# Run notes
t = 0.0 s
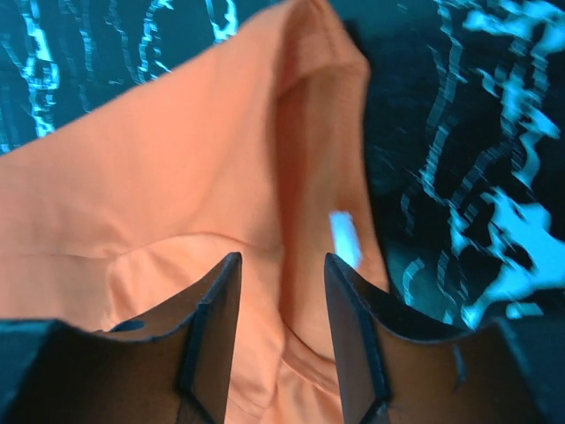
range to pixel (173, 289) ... 231 mm
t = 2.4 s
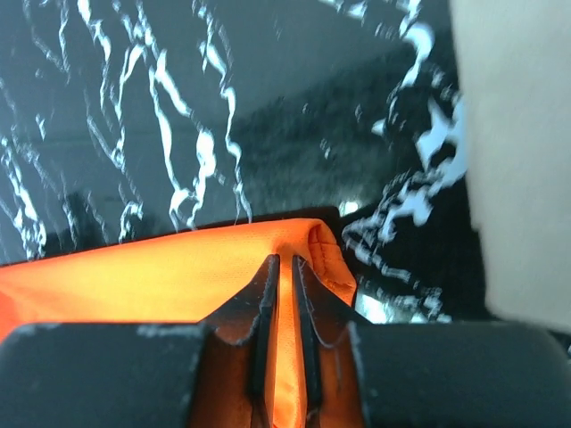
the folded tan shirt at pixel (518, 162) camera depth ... 102 mm
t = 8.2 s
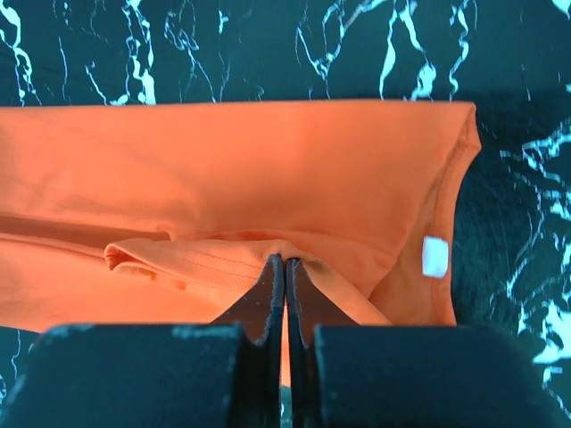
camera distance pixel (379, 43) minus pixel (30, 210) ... -78 mm
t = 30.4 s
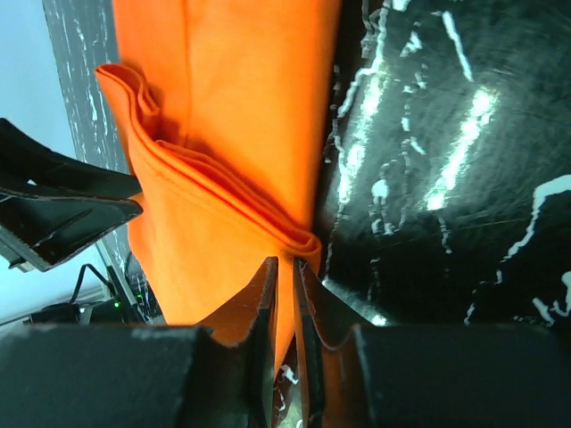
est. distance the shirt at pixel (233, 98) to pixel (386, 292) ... 96 mm
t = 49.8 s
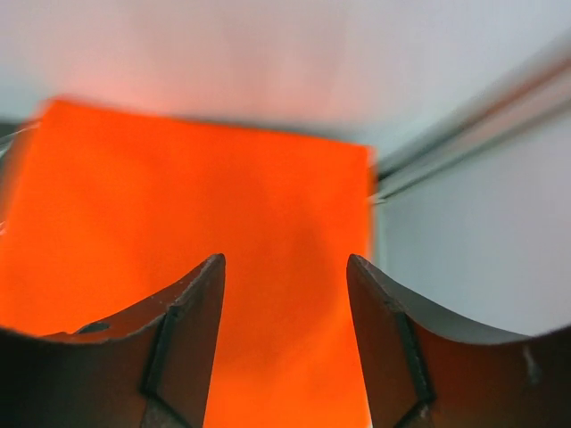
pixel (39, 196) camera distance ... 197 mm
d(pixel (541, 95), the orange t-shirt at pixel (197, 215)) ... 220 mm
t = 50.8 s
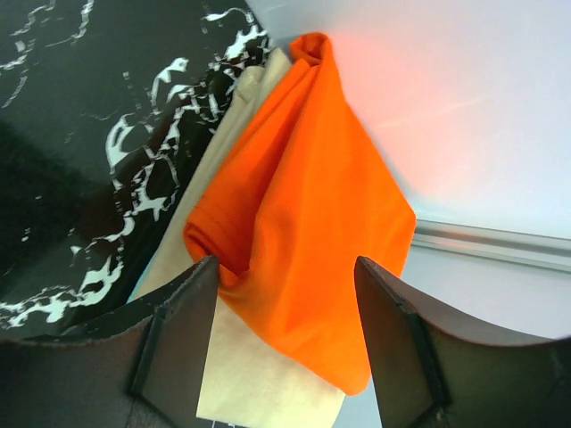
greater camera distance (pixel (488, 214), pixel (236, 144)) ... Pixel (488, 214)
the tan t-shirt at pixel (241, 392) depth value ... 214 mm
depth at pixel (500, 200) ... 334 mm
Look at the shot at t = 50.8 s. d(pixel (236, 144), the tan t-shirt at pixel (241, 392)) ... 149 mm
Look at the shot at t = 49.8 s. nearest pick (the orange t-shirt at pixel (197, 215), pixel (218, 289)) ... Pixel (218, 289)
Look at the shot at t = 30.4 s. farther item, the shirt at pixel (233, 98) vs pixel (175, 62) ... Pixel (175, 62)
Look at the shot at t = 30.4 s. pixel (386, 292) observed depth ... 121 mm
